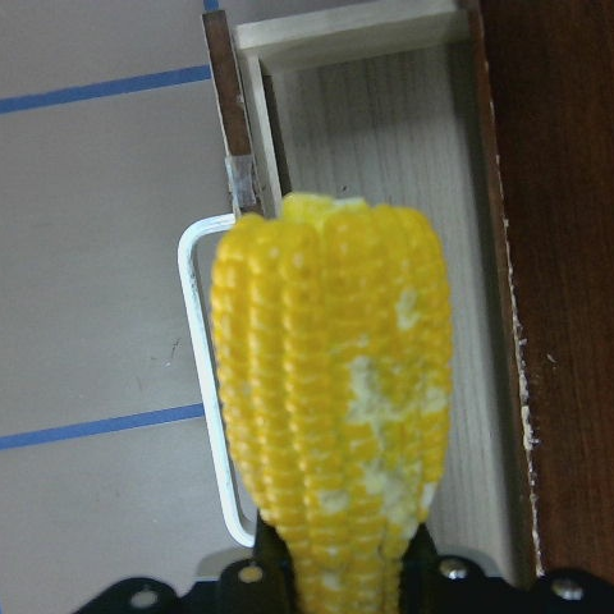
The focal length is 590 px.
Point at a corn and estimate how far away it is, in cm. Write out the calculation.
Location: (329, 411)
Edges: (221, 403), (450, 403)
Span in pixels = 450 − 221 = 229 px
Actual span ≈ 4.8 cm
Distance from the camera = focal length × actual span / span in pixels = 590 × 4.8 / 229 = 12.4 cm
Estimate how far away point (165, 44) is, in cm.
41.3
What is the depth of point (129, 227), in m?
0.427
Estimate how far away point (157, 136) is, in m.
0.420
